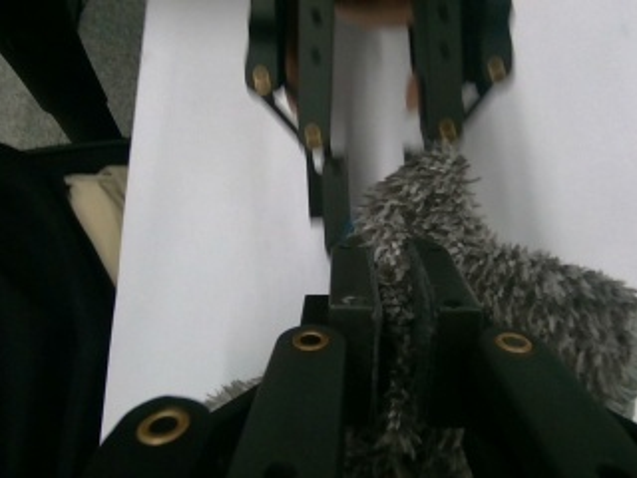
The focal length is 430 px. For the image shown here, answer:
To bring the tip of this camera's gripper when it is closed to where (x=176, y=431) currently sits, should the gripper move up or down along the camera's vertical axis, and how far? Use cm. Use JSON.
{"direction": "down", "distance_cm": 1.8}

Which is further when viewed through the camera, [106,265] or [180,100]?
[106,265]

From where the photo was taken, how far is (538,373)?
5.8cm

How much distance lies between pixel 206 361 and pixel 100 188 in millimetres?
198

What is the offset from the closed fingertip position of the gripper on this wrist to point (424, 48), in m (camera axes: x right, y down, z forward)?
(0.017, -0.064, 0.018)

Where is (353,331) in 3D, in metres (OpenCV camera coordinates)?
(0.006, 0.015, 0.071)

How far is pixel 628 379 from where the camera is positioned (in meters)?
0.080

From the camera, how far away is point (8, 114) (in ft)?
3.518

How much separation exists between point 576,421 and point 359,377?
33mm

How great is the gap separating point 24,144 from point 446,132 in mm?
1181

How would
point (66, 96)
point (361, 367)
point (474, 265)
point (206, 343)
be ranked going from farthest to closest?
point (66, 96) → point (206, 343) → point (474, 265) → point (361, 367)

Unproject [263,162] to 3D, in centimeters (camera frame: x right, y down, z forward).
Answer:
(-2.6, -3.6, 20.7)

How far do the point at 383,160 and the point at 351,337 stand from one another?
0.475 feet

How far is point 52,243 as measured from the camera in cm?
28.3

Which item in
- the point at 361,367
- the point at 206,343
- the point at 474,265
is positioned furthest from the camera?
the point at 206,343

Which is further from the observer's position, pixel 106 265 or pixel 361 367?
pixel 106 265

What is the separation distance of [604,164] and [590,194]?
0.018m

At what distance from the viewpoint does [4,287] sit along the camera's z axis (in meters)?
0.256

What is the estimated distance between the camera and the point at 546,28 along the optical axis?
0.221 meters

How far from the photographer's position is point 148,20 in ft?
0.781

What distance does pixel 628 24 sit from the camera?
21.9 centimetres

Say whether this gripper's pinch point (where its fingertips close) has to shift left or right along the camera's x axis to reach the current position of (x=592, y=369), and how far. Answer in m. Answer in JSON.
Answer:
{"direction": "right", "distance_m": 0.038}

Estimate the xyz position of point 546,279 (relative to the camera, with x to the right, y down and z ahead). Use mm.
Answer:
(45, 8, 83)

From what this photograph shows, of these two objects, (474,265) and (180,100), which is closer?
(474,265)

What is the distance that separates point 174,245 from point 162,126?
63 millimetres

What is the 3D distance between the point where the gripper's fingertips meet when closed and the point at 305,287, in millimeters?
79

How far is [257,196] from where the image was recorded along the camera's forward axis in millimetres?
202
